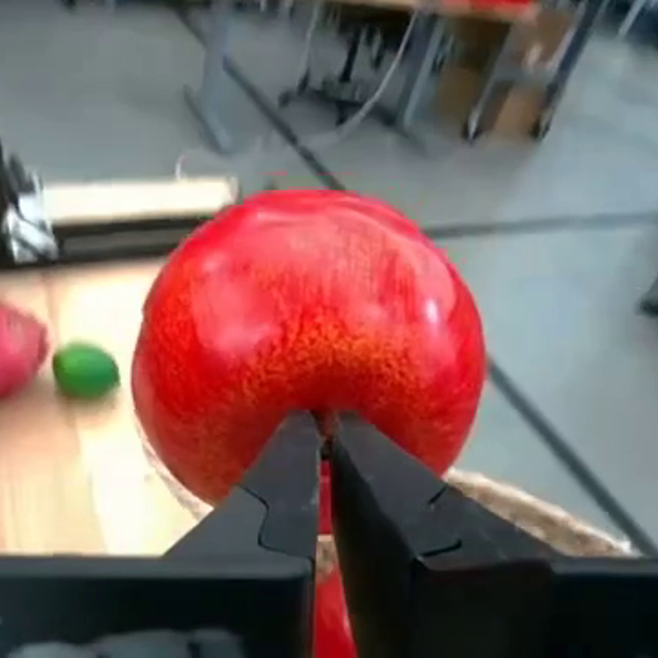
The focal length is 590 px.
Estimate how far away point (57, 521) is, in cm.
49.1
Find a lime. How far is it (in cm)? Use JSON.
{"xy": [84, 368], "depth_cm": 56.0}
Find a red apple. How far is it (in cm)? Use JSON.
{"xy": [313, 317], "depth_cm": 11.0}
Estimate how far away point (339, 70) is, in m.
3.368
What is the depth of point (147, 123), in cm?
277.6
